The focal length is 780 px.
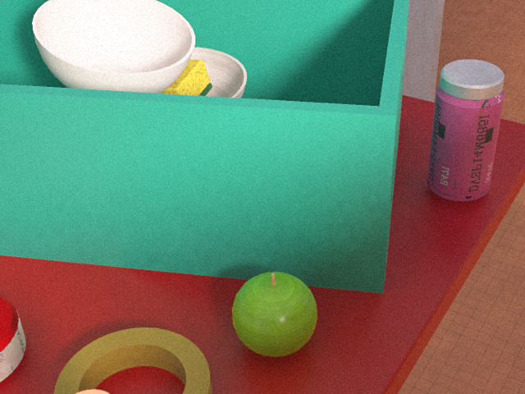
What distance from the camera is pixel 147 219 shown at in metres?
0.65

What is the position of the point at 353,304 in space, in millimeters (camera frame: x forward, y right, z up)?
(642, 75, -88)

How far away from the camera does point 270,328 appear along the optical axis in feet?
1.85

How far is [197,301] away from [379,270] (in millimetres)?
153

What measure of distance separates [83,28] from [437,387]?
95.8 centimetres

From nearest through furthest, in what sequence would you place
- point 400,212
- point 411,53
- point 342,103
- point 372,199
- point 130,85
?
point 372,199, point 130,85, point 400,212, point 342,103, point 411,53

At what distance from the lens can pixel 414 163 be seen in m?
0.81

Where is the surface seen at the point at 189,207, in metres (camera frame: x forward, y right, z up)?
(0.637, -0.060, -0.008)

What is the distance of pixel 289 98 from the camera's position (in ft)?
2.92

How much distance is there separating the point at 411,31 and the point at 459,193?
4.259 feet

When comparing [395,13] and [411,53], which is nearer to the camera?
[395,13]

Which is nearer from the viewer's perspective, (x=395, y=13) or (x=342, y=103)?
(x=395, y=13)

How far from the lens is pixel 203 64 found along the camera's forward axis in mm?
762

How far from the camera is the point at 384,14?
2.657 feet

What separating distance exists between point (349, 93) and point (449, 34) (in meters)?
1.88

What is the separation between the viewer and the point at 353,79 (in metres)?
0.86

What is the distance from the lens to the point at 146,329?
59.4 cm

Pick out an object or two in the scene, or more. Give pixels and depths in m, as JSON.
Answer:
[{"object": "bowl", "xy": [113, 43], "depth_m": 0.767}]
